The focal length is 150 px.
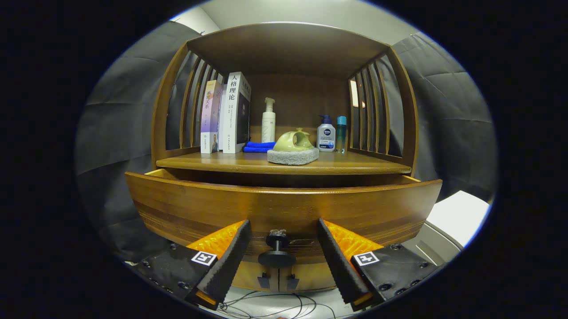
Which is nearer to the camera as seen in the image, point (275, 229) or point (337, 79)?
point (275, 229)

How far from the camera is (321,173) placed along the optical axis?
212 millimetres

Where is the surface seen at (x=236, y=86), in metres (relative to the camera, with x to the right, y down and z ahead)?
(-0.135, -0.238, 0.313)

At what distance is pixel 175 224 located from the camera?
14.2cm

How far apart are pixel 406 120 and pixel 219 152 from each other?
1.532 feet

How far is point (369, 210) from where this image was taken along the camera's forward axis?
0.141 meters

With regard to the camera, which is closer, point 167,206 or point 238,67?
point 167,206

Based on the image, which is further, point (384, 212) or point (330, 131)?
point (330, 131)

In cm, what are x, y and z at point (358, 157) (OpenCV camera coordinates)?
(17.7, -2.1, 33.3)

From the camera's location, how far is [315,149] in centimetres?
27.1

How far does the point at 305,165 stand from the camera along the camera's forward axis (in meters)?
0.230

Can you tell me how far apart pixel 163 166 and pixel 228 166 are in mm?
158

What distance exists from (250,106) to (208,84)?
0.722ft

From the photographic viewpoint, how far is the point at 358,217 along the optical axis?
14.2cm

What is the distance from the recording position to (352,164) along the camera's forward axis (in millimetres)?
243

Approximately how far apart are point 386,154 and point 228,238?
0.374 meters

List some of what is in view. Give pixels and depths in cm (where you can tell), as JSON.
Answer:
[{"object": "folded blue cloth", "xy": [258, 145], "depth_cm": 38.5}, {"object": "countertop stand books", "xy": [227, 116], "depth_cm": 33.2}, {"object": "white pump bottle", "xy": [268, 121], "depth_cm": 42.7}, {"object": "wooden countertop", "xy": [355, 164]}]

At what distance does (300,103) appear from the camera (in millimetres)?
510
